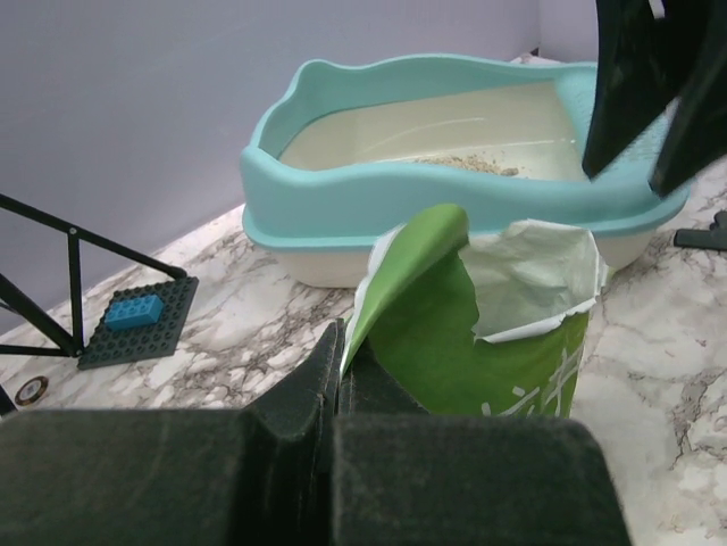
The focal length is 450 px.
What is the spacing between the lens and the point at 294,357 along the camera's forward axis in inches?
19.11

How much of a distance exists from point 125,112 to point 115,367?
0.337m

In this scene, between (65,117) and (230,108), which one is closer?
(65,117)

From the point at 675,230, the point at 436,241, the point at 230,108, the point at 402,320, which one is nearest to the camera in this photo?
the point at 436,241

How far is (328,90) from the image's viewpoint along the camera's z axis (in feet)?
2.084

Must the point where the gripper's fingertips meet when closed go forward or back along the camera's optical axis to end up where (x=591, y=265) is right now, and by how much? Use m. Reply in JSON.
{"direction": "forward", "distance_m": 0.046}

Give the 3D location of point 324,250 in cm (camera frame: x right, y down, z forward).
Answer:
(-4.4, -2.8, 46.0)

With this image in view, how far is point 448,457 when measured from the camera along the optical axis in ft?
0.105

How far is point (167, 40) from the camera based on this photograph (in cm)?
57.5

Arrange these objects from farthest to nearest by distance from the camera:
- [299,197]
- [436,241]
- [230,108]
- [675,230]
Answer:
[230,108] → [675,230] → [299,197] → [436,241]

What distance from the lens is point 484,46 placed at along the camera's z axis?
0.848 metres

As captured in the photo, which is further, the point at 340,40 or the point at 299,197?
the point at 340,40

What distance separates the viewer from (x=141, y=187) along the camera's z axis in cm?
65.1

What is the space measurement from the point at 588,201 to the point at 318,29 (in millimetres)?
498

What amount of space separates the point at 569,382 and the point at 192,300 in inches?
20.07

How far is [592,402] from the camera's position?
1.231ft

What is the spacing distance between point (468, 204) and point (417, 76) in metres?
0.297

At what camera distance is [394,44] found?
2.456 feet

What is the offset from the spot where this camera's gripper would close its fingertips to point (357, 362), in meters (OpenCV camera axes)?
(0.004, 0.001, -0.042)

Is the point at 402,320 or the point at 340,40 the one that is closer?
the point at 402,320

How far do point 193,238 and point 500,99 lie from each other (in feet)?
1.656

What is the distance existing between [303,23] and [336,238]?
395 millimetres

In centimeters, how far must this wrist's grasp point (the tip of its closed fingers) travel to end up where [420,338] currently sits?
2.7

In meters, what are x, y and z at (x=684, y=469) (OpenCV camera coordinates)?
(0.235, 0.141, 0.325)

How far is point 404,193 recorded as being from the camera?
413 mm

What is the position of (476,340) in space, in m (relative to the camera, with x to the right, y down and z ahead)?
(0.042, 0.023, 0.168)

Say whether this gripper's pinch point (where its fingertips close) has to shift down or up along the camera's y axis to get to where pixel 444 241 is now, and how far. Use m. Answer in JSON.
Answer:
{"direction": "up", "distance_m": 0.029}
